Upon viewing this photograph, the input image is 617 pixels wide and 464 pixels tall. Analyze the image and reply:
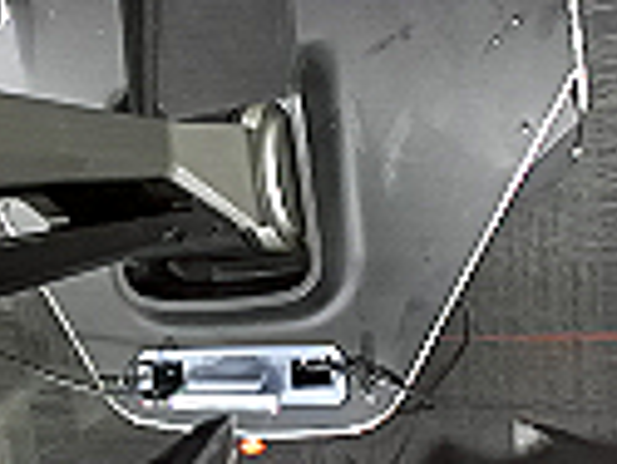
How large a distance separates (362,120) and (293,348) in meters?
0.221

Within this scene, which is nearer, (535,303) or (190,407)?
(190,407)

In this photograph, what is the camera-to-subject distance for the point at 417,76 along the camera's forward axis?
0.375 meters

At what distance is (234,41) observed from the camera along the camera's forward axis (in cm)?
45.7

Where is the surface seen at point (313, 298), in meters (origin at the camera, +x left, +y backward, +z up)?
(-0.005, -0.405, -0.063)

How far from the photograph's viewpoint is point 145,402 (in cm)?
45.9

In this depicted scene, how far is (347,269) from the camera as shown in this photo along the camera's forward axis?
396mm

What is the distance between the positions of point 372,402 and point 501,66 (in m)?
0.312

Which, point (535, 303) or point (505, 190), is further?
point (535, 303)

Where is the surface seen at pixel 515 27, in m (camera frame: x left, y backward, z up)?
(-0.169, -0.352, 0.167)

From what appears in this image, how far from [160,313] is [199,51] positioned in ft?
0.935

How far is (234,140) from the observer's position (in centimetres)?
32.4

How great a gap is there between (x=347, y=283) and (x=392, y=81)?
185 mm

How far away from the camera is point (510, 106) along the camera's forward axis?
0.355m

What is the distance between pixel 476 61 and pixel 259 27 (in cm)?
22.2

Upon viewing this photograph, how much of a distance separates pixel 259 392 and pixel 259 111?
0.825 ft

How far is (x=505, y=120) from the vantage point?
356 mm

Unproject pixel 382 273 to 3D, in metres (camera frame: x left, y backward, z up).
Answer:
(-0.067, -0.388, -0.038)

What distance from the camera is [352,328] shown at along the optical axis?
0.397 m

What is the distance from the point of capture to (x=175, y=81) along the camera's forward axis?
477 millimetres

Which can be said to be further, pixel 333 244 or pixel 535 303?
pixel 535 303
